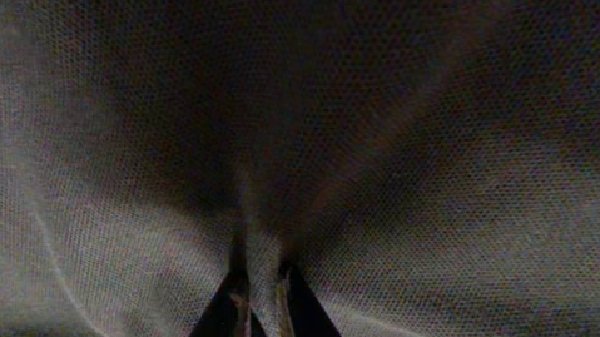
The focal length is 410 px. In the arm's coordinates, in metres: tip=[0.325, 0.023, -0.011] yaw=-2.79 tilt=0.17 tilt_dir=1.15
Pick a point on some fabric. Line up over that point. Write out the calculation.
Fabric: pixel (366, 94)
Spot straight below the gripper: (261, 291)
Gap right in the image ≈ 0.017 m
Gap up in the image ≈ 0.050 m
Image right, in the arm's axes = (cos(yaw), sin(yaw)) = (cos(-2.79), sin(-2.79)) = (-0.939, -0.344)
Image up, in the arm's axes = (-sin(yaw), cos(yaw)) = (0.344, -0.939)
Move = gap right * image right + gap up * image up = 0.017 * (-0.939, -0.344) + 0.050 * (0.344, -0.939) = (0.001, -0.053) m
Goal = tip + move = (0.325, 0.023) + (0.001, -0.053) = (0.326, -0.030) m
Length of the move = sqrt(0.001^2 + (-0.053)^2) = 0.053 m
Lined up before the move (within 0.02 m)? 0.053 >= 0.02, so no
